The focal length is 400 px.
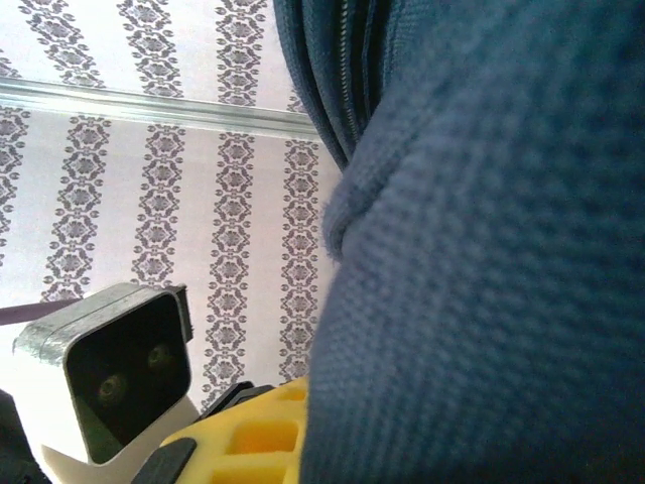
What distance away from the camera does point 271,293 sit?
738 millimetres

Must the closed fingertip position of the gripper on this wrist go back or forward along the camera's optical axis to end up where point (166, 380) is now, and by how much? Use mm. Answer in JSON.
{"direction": "forward", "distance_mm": 50}

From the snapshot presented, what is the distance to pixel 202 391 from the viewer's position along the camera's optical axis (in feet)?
2.207

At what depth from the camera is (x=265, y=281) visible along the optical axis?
2.428 feet

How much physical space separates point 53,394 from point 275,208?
0.668 m

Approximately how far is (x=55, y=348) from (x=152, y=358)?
0.031 m

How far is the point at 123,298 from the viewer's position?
0.132m

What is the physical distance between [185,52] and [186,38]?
0.101 ft

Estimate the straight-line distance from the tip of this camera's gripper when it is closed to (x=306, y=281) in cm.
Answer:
66.5

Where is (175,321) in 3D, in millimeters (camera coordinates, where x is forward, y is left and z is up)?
(145, 54, -27)

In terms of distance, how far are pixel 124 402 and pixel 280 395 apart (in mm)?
76

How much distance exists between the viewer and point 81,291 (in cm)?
66.1

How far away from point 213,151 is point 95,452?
714mm

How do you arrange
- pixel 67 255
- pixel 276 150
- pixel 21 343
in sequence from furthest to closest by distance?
pixel 276 150, pixel 67 255, pixel 21 343

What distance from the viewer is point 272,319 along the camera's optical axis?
0.728 metres

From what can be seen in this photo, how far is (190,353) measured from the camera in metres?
0.682

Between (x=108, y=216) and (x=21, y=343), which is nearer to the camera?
(x=21, y=343)

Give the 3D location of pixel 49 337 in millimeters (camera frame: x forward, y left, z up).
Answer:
(117, 81, -27)

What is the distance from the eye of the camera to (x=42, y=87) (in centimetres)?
69.8

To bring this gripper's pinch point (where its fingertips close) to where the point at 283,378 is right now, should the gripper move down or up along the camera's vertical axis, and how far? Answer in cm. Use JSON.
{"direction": "down", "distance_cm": 20.2}

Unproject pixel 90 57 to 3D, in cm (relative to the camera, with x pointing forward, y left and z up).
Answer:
(64.3, 38.1, 30.9)

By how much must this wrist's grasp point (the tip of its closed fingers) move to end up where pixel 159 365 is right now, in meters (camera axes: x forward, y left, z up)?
(0.046, 0.058, -0.007)

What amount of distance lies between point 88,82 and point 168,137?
0.524 feet

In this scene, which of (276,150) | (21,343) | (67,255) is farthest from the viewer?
(276,150)

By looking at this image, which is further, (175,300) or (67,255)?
(67,255)

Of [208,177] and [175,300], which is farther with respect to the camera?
[208,177]

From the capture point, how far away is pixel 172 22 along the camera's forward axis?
0.576m
